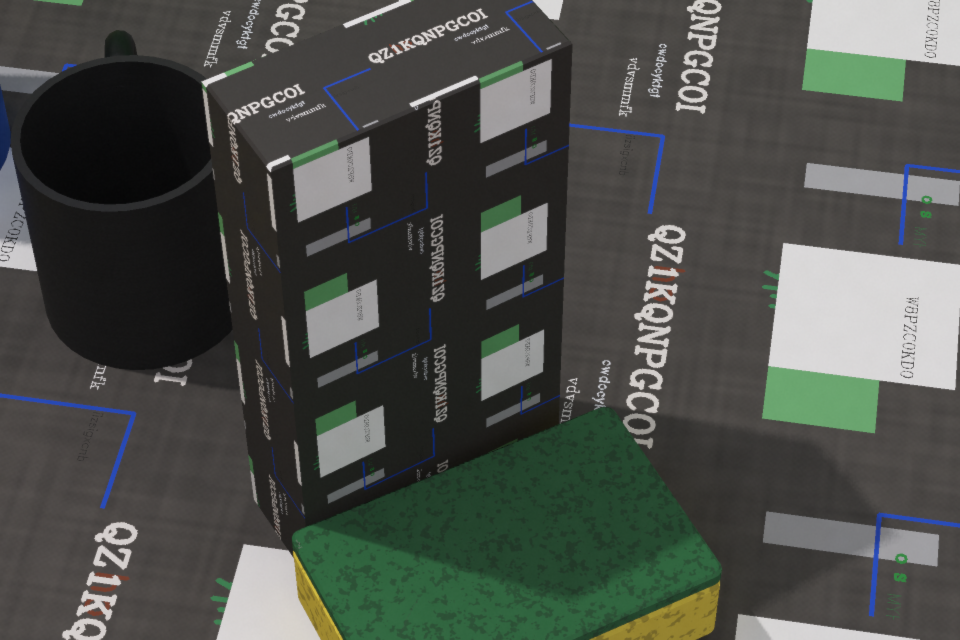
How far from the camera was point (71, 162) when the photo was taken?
806 mm

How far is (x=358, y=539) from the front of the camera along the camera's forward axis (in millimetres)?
715

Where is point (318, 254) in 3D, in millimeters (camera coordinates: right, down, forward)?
(-43, -17, 636)

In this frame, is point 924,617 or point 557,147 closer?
point 557,147

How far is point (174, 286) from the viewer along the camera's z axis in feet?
2.538

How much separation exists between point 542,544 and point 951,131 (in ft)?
0.842

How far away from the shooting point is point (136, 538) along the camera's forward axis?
2.480 ft

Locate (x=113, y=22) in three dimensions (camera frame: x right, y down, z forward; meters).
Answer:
(-0.138, -0.112, 0.909)

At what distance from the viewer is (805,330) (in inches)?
31.91

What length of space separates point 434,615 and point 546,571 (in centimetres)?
3.6

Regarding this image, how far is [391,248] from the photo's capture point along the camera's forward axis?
0.651 meters

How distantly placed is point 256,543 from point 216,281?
90 mm

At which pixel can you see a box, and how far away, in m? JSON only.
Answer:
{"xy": [393, 246], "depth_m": 0.651}

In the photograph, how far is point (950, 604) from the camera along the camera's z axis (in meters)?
0.739

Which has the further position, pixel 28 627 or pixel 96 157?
pixel 96 157

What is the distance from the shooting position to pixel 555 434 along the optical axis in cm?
74.0

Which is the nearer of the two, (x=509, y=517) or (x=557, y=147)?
(x=557, y=147)

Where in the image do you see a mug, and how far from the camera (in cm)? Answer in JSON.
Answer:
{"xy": [129, 254], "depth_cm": 75.7}

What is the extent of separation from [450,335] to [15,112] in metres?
0.258
